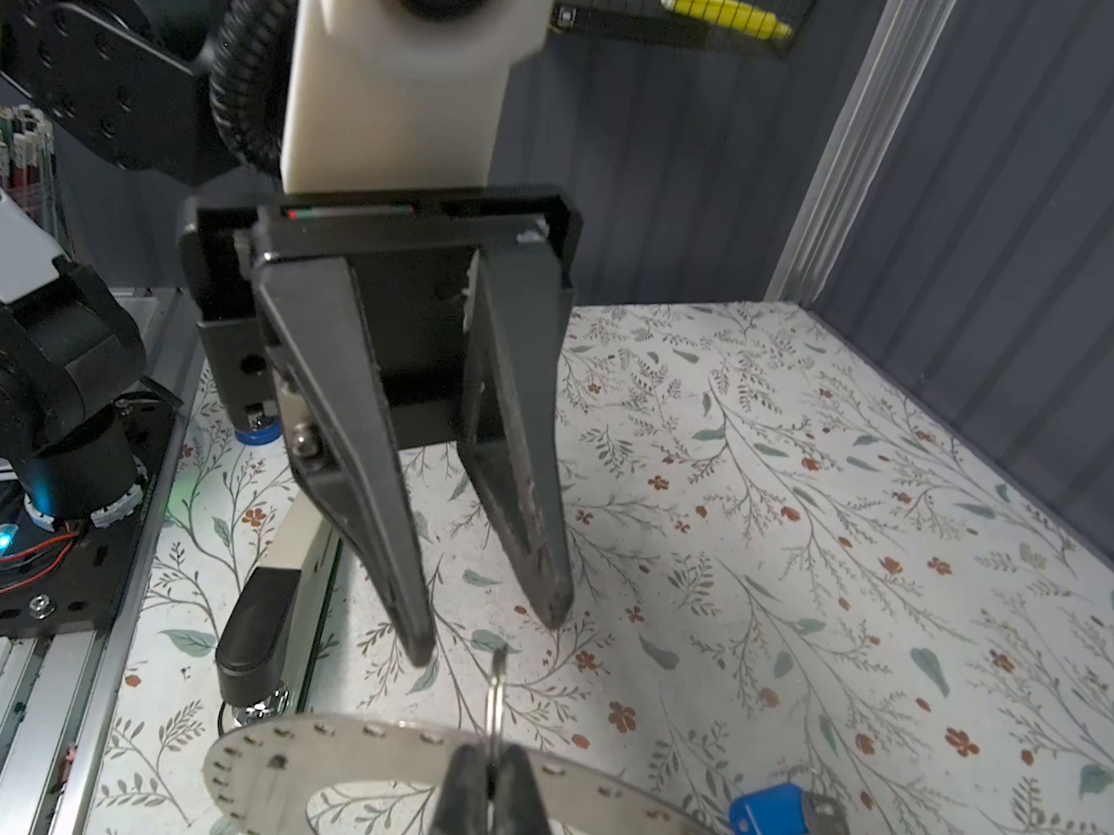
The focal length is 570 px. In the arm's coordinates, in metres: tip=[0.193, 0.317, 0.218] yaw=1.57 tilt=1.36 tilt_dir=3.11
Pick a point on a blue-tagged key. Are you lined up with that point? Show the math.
Blue-tagged key: pixel (770, 816)
Spot straight below the gripper: below the image
Gap right in the image: about 0.171 m
Gap up in the image: about 0.075 m
Image right, in the arm's axes = (cos(yaw), sin(yaw)) = (cos(1.57), sin(1.57)) = (0.001, 1.000)
Image up, in the arm's axes = (-sin(yaw), cos(yaw)) = (-1.000, 0.001)
Move = gap right * image right + gap up * image up = 0.171 * (0.001, 1.000) + 0.075 * (-1.000, 0.001) = (-0.075, 0.171) m
Target = tip + move = (0.193, 0.317) + (-0.075, 0.171) = (0.118, 0.488) m
Distance to move = sqrt((-0.075)^2 + 0.171^2) = 0.187 m
Lined up (within 0.02 m)? 0.187 >= 0.02, so no
